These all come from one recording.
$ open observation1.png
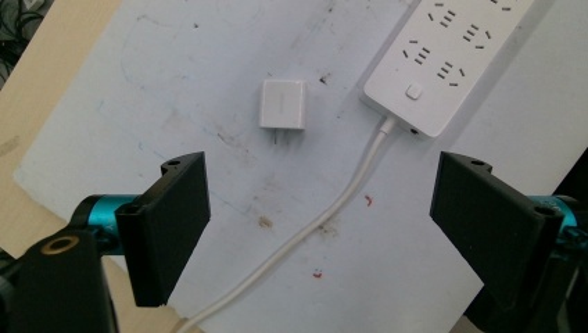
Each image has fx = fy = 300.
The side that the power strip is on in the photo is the right.
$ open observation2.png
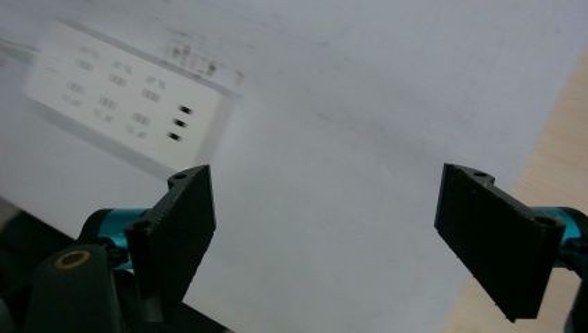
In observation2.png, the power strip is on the left.
